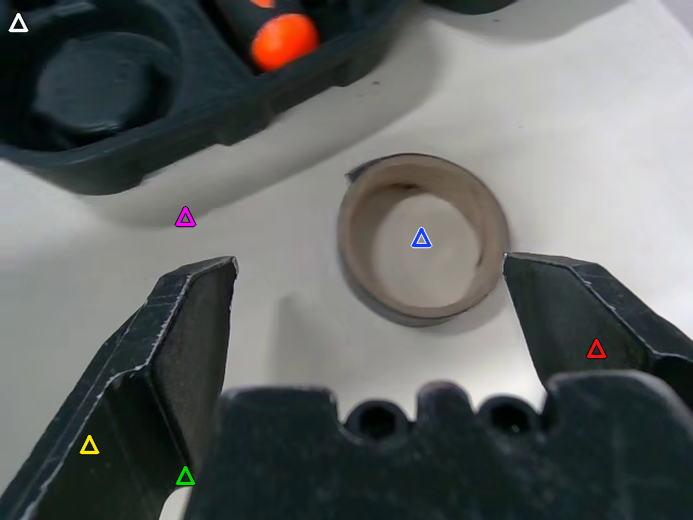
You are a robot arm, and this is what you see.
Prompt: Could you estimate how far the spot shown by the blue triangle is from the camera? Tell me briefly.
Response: Depth: 14.2 cm.

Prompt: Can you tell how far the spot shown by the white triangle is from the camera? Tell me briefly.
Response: Close to 13.6 cm.

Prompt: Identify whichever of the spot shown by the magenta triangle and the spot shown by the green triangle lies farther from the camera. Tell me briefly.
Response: The spot shown by the magenta triangle, I'd say.

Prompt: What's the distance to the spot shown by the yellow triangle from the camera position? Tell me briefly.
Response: About 5.2 cm from the camera.

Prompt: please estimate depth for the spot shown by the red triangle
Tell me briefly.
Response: That's 7.1 cm.

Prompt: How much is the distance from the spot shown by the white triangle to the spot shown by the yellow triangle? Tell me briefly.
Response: Around 15.1 cm.

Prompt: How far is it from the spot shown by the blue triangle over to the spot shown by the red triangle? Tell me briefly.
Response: I'd say 7.6 cm.

